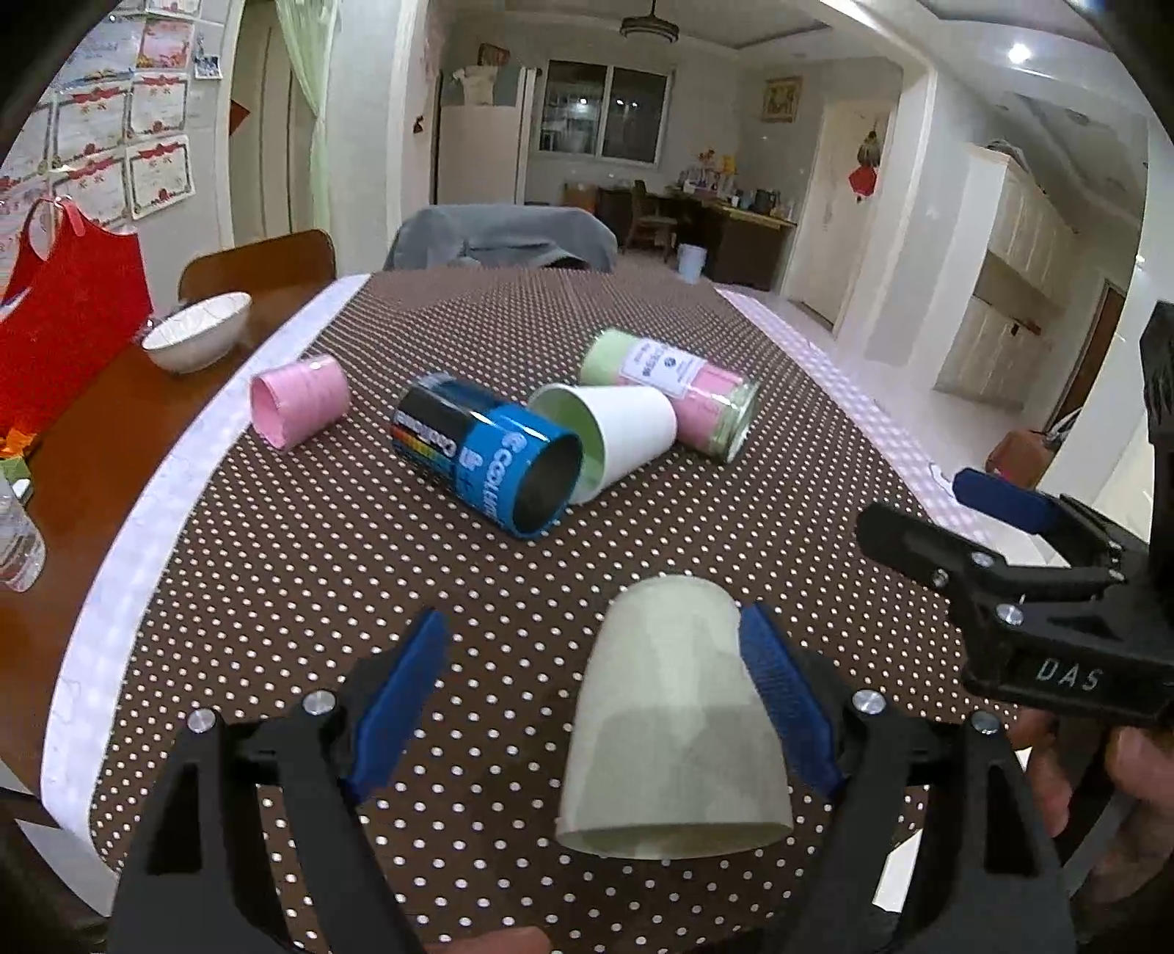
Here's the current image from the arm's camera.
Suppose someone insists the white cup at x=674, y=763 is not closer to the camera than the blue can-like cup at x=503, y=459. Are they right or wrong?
wrong
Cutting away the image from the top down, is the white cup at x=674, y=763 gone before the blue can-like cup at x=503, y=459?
no
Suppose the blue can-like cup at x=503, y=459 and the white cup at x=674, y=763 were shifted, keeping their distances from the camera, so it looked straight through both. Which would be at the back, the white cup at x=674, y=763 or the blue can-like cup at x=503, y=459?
the blue can-like cup
